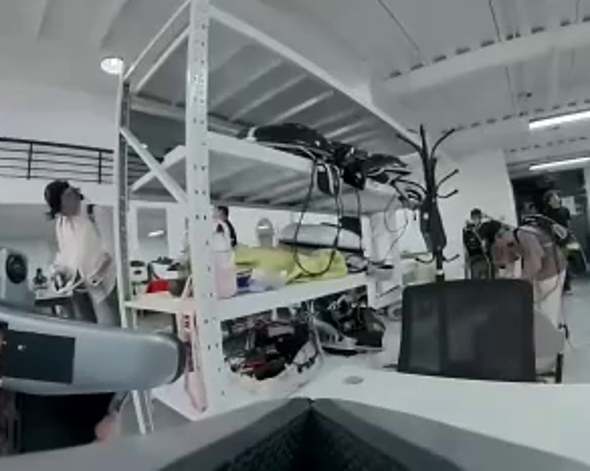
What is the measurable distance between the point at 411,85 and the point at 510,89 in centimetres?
147.4

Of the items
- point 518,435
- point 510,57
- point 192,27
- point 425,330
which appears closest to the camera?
point 518,435

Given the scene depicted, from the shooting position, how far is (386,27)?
7.334 feet

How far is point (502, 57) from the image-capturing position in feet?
7.376

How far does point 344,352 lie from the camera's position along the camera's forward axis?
53.57 inches

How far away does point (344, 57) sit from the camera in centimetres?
251.1

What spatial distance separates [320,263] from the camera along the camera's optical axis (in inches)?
42.51

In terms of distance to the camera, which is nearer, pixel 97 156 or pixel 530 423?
pixel 530 423

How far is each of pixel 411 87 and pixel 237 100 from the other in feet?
7.445

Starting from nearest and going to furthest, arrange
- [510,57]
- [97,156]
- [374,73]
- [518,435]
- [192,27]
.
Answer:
[518,435], [192,27], [510,57], [374,73], [97,156]

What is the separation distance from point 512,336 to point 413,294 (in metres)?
0.405

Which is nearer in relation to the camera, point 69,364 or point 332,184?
point 69,364

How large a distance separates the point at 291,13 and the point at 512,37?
6.591ft

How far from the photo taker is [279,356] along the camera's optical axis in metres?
1.110

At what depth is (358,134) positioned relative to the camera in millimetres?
1897

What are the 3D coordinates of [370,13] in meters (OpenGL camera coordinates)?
(0.574, 1.756, -2.071)

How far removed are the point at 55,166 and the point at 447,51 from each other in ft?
23.431

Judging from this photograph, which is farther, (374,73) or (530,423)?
(374,73)

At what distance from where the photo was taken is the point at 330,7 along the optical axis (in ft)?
6.590

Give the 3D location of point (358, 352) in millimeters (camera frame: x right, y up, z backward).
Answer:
(297, -549, -1346)

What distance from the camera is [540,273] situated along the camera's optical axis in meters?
2.253

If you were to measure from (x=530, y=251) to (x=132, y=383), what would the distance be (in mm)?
3035

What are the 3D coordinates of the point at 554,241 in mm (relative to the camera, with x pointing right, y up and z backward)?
(2333, -30, -2224)
